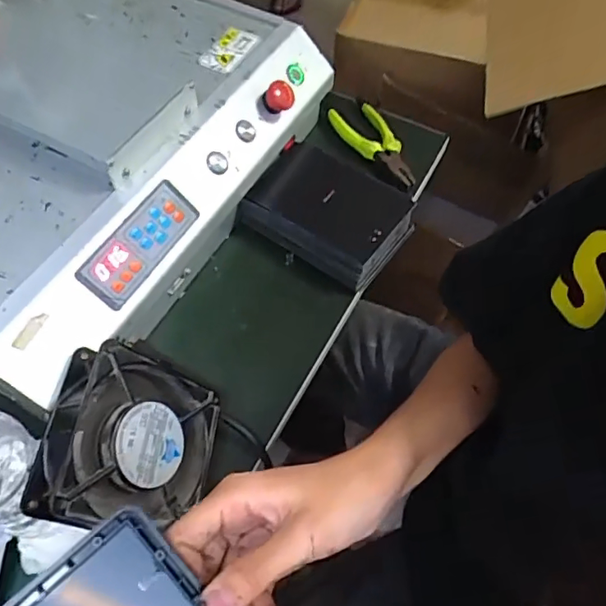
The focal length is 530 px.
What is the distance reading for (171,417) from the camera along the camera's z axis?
40.2 cm

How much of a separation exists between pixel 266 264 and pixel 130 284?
167mm

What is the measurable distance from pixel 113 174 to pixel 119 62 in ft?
0.755

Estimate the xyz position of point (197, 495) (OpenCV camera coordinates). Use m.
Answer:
(-0.083, 0.151, 0.415)

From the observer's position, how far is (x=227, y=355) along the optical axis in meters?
0.514

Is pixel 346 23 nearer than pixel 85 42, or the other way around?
pixel 85 42

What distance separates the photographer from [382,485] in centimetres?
28.8

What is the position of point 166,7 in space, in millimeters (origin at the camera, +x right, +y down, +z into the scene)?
(-147, -317, 569)

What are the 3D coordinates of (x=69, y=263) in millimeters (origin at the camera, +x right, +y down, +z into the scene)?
(-179, -30, 405)

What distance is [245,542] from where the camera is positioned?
11.21 inches

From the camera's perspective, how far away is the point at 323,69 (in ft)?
1.867

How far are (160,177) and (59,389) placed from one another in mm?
196

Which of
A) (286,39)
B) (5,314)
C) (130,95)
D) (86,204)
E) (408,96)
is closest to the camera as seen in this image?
(5,314)

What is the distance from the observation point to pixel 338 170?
56.1 centimetres

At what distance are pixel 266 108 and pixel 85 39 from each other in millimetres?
221

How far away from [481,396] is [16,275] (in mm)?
357

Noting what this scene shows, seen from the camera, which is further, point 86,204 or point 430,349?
point 430,349

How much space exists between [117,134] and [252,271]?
0.318 metres

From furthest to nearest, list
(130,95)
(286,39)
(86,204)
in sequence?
(130,95)
(286,39)
(86,204)

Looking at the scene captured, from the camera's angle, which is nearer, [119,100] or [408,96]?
[119,100]

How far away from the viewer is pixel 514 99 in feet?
1.967

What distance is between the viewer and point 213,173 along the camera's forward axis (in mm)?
486

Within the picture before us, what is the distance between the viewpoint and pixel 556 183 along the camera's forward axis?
2.704ft
